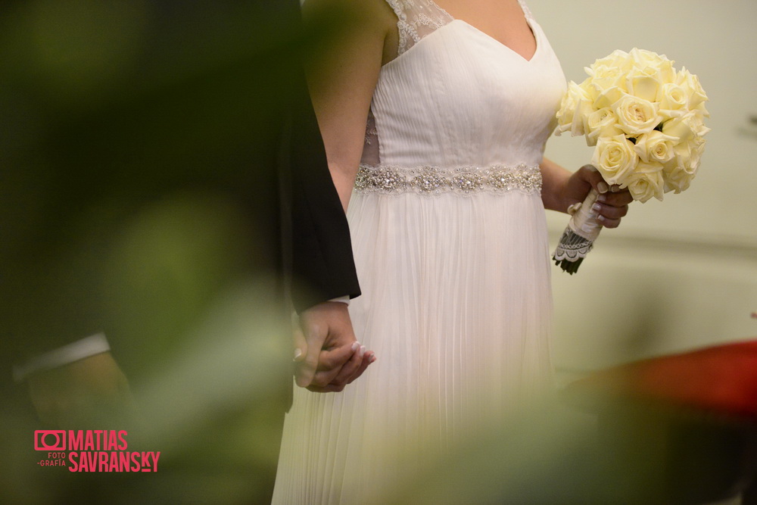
**Which is at a greater distance from the camera, the spot at pixel x=229, y=264 or the beaded belt?**
beaded belt

**From where this photo was taken, how far away is the bouquet stem wrap at x=578, y=236, in feet? Digits only.**
5.6

**what is distance of the spot at pixel x=390, y=179 to the camera
(Unit: feet) Digits only.**
5.4

